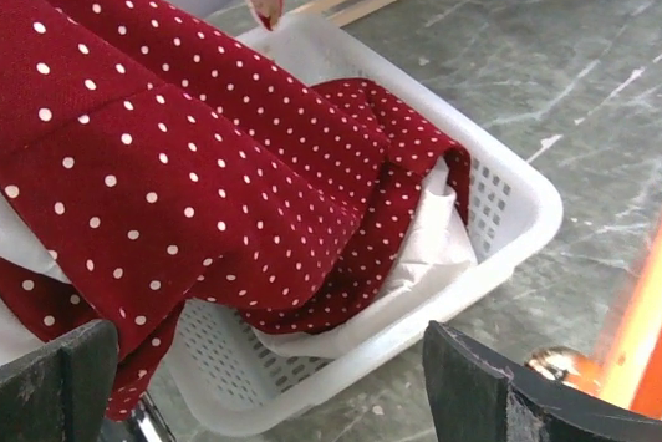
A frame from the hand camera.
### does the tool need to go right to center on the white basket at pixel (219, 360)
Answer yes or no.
No.

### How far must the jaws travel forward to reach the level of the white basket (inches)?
4.6 inches.

